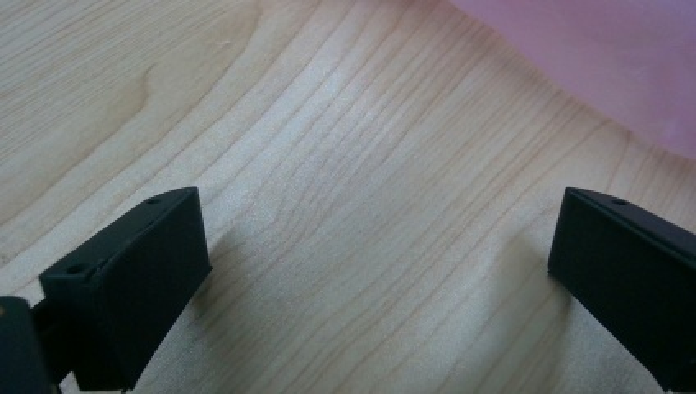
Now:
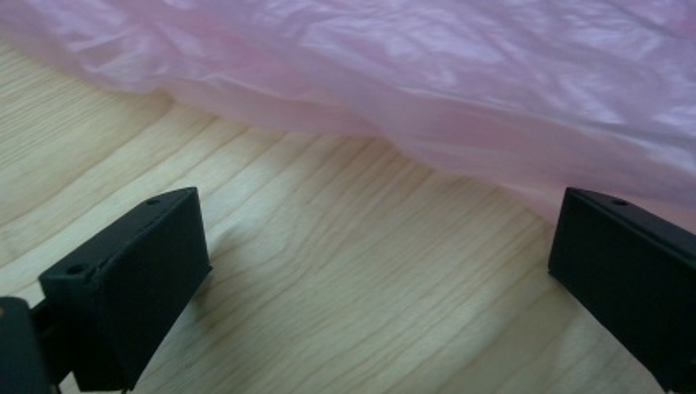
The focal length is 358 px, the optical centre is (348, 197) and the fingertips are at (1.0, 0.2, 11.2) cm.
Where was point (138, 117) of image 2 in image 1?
[113, 116]
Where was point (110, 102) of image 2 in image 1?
[88, 101]
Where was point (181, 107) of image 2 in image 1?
[157, 101]
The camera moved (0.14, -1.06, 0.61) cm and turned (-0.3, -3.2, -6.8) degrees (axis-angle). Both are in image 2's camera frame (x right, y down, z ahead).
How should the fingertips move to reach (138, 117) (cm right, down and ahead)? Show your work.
Match in image 1: (113, 116)
Lens distortion: small
With the camera's turn undone = (113, 116) rotated by (0.3, 3.2, 6.8) degrees = (151, 92)
Disparity in y = 92 − 117 = -25 px
Pixels from centre = 92 − 197 = -105 px
Depth = (focal length × move down − pixels from centre × move ahead) ÷ disparity = (358 × (-1.06) − (-105) × 0.61) ÷ (-25) = (-379.48 − (-64.05)) ÷ (-25) = -315.43 ÷ (-25) = 12.6 cm
Right of the camera = (x − centre x) × depth ÷ focal length = (138 − 348) × 12.6 ÷ 358 = -7.4 cm
Down from the camera = (y − centre y) × depth ÷ focal length = (117 − 197) × 12.6 ÷ 358 = -2.8 cm
From the fingertips = (right, down, depth) − fingertips = (-7.4, -2.8, 12.6) − (1.0, 0.2, 11.2) = (-8.4, -3.0, 1.4) cm
Between the fingers? no
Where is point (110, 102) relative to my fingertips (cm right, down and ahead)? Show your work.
Match in image 1: (88, 101)
Lens distortion: small
With the camera's turn undone = (88, 101) rotated by (0.3, 3.2, 6.8) degrees = (130, 75)
Disparity in y = 75 − 102 = -27 px
Pixels from centre = 75 − 197 = -122 px
Depth = (focal length × move down − pixels from centre × move ahead) ÷ disparity = (358 × (-1.06) − (-122) × 0.61) ÷ (-27) = (-379.48 − (-74.42)) ÷ (-27) = -305.06 ÷ (-27) = 11.3 cm
Right of the camera = (x − centre x) × depth ÷ focal length = (110 − 348) × 11.3 ÷ 358 = -7.5 cm
Down from the camera = (y − centre y) × depth ÷ focal length = (102 − 197) × 11.3 ÷ 358 = -3.0 cm
From the fingertips = (right, down, depth) − fingertips = (-7.5, -3.0, 11.3) − (1.0, 0.2, 11.2) = (-8.5, -3.2, 0.1) cm
Between the fingers? no
